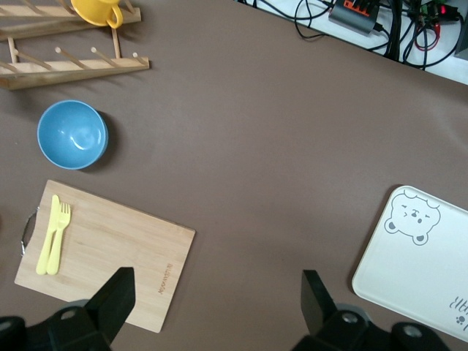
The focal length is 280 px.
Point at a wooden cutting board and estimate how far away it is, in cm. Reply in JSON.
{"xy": [110, 235], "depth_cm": 60.1}
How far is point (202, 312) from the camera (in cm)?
62.3
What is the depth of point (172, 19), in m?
0.596
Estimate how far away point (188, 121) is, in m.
0.606
